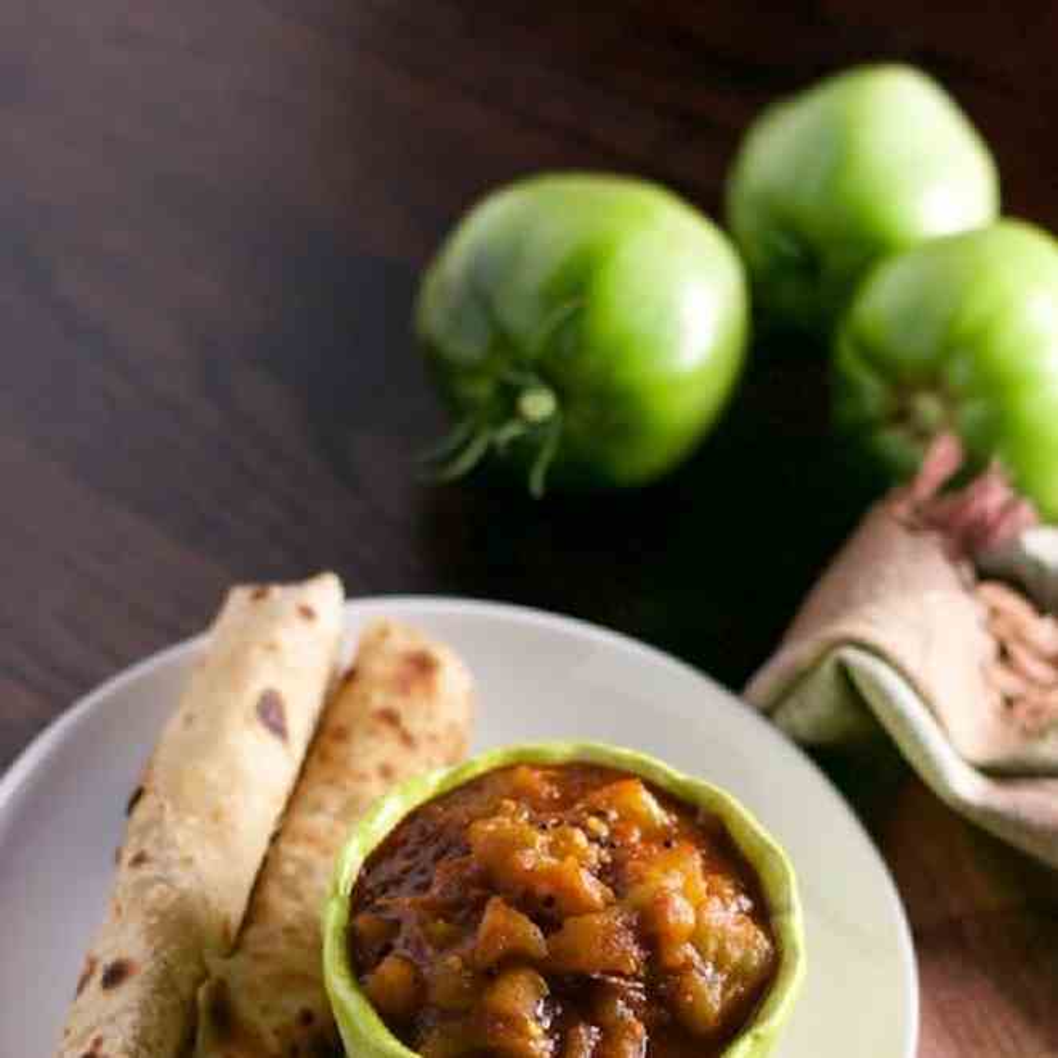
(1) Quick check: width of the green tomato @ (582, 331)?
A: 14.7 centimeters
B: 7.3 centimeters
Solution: B
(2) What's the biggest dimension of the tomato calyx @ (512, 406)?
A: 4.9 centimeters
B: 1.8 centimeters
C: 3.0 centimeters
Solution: A
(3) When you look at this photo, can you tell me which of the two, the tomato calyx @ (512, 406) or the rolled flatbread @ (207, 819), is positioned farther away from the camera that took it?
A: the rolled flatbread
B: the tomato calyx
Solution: B
